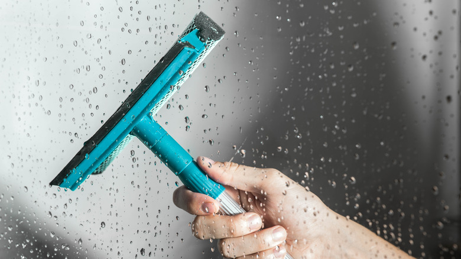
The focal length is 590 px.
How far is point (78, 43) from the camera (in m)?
0.647
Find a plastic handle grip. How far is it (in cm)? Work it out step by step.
Position in the image: (176, 157)
Opposite edges: (138, 123), (216, 197)
Apparent size = sqrt((216 - 138)^2 + (197 - 123)^2) = 108 px
Real size ≈ 9.7 cm
Depth = focal length * real size / apparent size = 590 * 9.7 / 108 = 53.0 cm
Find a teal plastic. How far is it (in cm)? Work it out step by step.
Position in the image: (137, 112)
Opposite edges: (68, 187), (200, 41)
Apparent size = sqrt((200 - 68)^2 + (187 - 41)^2) = 197 px
Real size ≈ 17.6 cm
Depth = focal length * real size / apparent size = 590 * 17.6 / 197 = 52.7 cm
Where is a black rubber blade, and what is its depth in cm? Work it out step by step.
Position in the image: (120, 110)
Opposite edges: (54, 184), (184, 42)
Apparent size = sqrt((184 - 54)^2 + (184 - 42)^2) = 193 px
Real size ≈ 17.4 cm
Depth = focal length * real size / apparent size = 590 * 17.4 / 193 = 53.2 cm
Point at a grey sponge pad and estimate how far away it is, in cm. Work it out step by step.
Position in the image: (208, 28)
Opposite edges: (195, 16), (219, 39)
Apparent size = sqrt((219 - 195)^2 + (39 - 16)^2) = 33 px
Real size ≈ 2.8 cm
Depth = focal length * real size / apparent size = 590 * 2.8 / 33 = 50.1 cm
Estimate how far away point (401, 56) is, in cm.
42.6
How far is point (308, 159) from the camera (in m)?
0.497
